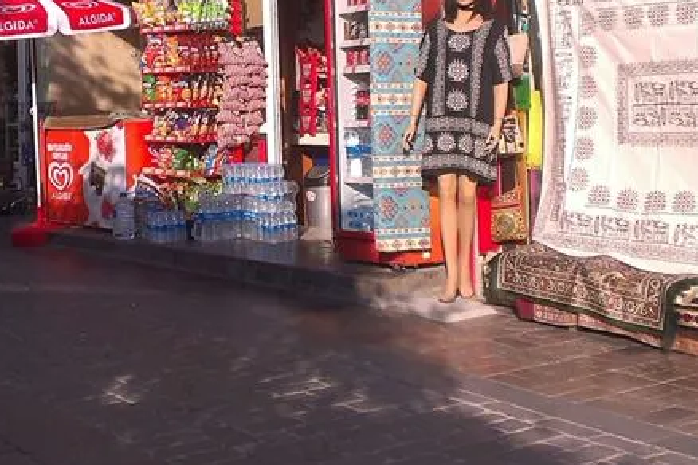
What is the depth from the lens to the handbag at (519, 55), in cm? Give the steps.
Edges: (515, 32), (518, 79)
Physical size parallel to the image plane: about 29.9 cm
Size in pixels = sqrt((518 - 515)^2 + (79 - 32)^2) = 47 px
Focal length: about 1250 px
Distance = focal length * physical size / size in pixels = 1250 * 29.9 / 47 = 795.2 cm
